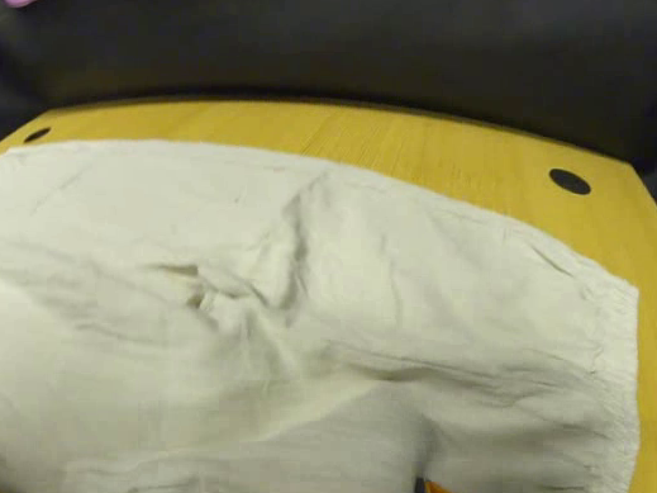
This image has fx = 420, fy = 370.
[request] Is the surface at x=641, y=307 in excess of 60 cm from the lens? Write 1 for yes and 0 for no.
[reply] 0
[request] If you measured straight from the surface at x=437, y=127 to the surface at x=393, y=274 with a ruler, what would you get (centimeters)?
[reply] 32 cm.
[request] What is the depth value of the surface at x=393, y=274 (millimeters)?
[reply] 269 mm.
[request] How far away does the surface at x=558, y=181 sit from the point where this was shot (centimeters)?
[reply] 42 cm.
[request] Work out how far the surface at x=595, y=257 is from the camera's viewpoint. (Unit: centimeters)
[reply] 32 cm.
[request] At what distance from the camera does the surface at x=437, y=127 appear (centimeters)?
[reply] 50 cm.
